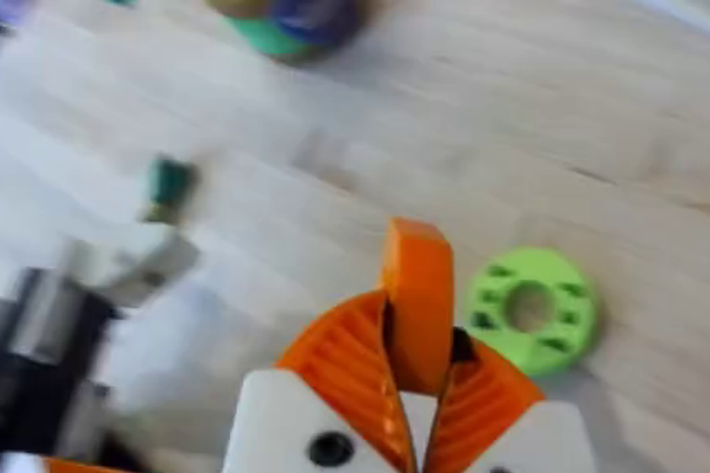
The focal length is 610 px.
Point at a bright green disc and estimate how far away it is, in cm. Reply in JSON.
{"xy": [530, 272], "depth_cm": 42.0}
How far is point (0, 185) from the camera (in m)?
0.719
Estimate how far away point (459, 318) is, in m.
0.448
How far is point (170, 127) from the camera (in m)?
0.641
